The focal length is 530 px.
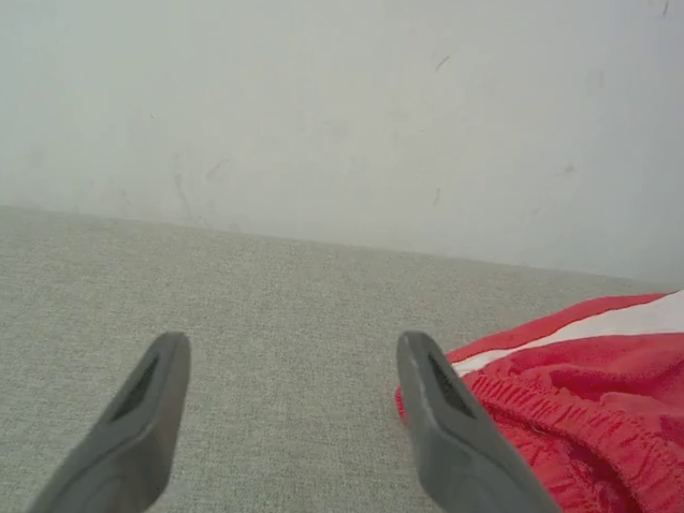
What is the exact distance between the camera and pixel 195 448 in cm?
20.3

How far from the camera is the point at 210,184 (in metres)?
0.551

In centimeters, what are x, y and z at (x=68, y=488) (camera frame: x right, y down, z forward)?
(-3.6, 3.0, 6.4)

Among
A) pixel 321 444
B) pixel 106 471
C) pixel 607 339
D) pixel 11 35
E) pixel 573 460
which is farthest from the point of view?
pixel 11 35

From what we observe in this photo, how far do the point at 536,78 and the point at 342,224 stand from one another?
0.753ft

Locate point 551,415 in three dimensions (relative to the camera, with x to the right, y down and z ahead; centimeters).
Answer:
(7.2, 5.5, 18.2)

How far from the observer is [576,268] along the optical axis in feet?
1.987

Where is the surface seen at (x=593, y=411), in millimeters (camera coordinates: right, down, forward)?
(84, 52, 177)

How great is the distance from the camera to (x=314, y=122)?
521 millimetres

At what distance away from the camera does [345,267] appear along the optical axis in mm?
374

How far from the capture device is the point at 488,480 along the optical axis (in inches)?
2.79

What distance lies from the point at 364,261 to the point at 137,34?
297 millimetres

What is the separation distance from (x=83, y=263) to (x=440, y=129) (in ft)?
1.149

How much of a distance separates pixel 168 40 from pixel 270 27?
0.093 meters

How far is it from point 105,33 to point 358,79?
0.230 m

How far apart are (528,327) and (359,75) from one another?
303 mm

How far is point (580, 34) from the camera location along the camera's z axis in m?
0.489

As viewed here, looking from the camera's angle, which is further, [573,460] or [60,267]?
[60,267]

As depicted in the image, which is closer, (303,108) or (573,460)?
(573,460)

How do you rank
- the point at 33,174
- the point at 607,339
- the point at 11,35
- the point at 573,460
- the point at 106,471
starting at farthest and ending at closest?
the point at 33,174, the point at 11,35, the point at 607,339, the point at 573,460, the point at 106,471

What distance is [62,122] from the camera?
1.692 ft

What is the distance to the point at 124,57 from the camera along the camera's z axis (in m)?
0.487

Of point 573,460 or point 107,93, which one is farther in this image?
point 107,93
